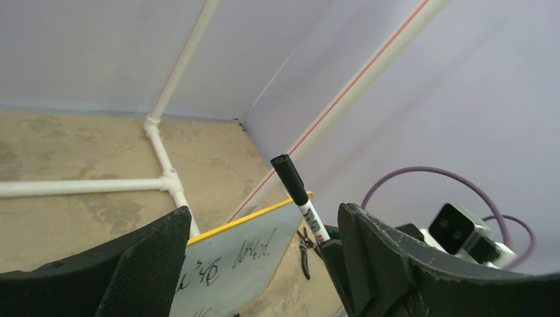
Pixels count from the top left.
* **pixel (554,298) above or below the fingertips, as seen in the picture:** below
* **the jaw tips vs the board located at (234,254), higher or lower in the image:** higher
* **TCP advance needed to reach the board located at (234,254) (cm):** 8.7
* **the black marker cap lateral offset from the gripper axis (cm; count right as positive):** 0.7
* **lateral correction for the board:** left
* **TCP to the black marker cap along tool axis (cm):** 3.7
